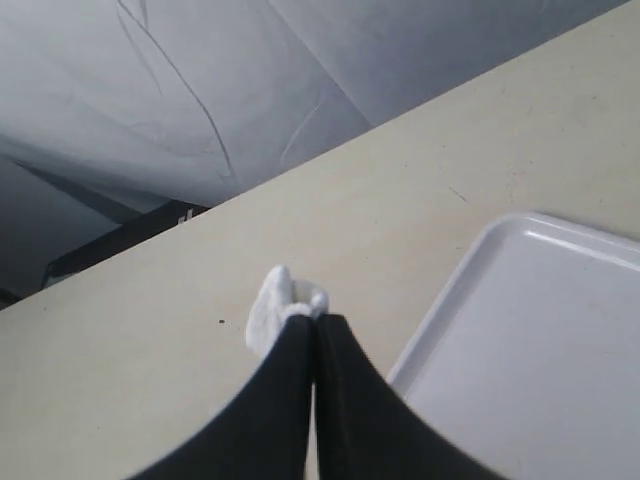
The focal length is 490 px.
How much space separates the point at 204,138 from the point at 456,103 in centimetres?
40.6

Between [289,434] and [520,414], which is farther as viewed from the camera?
[520,414]

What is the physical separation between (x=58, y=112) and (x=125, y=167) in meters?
0.135

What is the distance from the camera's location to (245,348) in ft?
1.594

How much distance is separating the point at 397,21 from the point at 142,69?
0.335m

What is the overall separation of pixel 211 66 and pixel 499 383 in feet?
1.681

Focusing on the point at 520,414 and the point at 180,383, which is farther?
the point at 180,383

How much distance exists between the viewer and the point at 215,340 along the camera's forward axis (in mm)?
518

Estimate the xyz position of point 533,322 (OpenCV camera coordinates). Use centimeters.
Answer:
(14.6, 7.0, 33.8)

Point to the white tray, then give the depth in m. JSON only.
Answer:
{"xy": [540, 329], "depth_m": 0.333}

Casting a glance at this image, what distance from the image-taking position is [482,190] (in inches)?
16.66

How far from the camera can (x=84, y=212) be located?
1227mm

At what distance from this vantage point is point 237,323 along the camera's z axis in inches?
20.15

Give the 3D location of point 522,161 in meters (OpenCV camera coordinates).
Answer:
(0.171, -0.048, 0.415)

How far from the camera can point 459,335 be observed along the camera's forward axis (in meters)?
0.362

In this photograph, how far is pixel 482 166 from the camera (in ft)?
1.432

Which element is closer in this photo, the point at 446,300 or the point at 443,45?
the point at 446,300

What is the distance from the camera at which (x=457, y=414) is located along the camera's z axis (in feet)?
1.098
